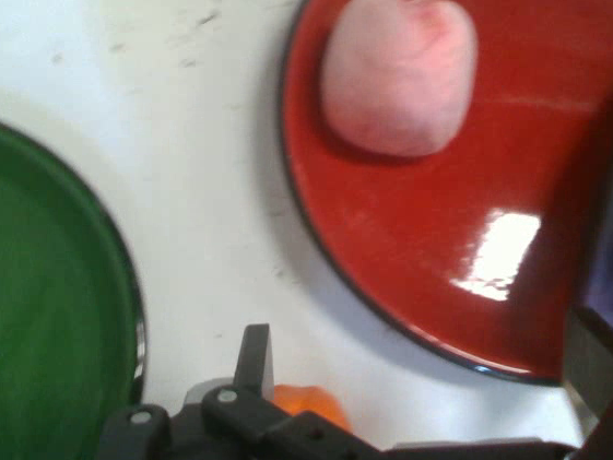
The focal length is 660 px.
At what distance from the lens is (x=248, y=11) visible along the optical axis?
1.096ft

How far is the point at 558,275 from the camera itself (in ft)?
1.025

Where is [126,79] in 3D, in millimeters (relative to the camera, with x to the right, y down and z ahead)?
(-89, -74, 324)

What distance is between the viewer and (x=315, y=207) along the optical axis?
11.13 inches

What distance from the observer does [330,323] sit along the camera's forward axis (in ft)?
1.001

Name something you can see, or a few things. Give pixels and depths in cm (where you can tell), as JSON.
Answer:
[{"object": "green plate", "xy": [20, 313], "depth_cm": 29.5}, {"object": "pink fruit", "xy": [399, 69], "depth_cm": 26.3}, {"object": "orange", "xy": [309, 402]}, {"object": "red plate", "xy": [401, 246], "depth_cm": 31.2}]

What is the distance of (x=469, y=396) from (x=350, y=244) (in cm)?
8.7

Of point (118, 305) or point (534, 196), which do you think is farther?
point (534, 196)

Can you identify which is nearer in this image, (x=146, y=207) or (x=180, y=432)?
(x=180, y=432)

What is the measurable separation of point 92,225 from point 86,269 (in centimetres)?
2.2

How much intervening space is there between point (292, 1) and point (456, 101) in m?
0.110

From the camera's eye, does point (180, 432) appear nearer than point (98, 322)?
Yes

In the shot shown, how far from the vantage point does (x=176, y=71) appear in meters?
0.326

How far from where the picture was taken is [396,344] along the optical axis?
30.5 centimetres

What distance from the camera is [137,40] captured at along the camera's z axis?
0.328 meters

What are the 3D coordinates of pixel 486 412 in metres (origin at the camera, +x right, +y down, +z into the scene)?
(0.080, 0.082, 0.300)

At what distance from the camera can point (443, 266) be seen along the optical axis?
12.23 inches

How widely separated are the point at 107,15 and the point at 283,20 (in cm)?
8.8
